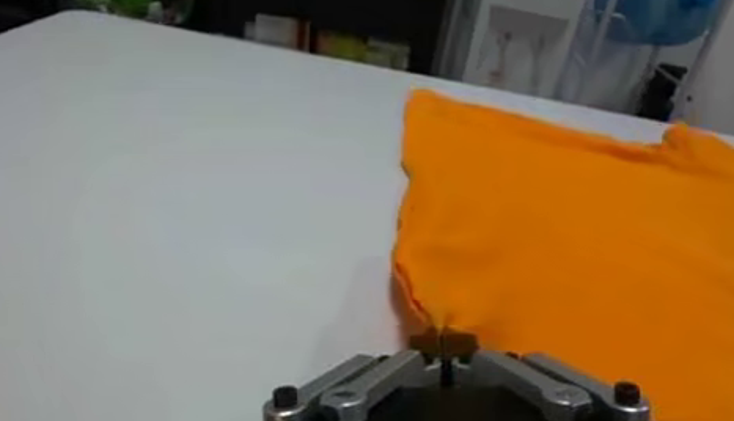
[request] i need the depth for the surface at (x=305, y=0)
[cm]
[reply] about 179.2 centimetres
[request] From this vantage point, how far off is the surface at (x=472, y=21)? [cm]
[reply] about 151.1 centimetres
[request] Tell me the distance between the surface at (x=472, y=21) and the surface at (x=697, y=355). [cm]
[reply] about 138.3 centimetres
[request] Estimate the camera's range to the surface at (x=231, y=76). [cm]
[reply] about 58.2 centimetres
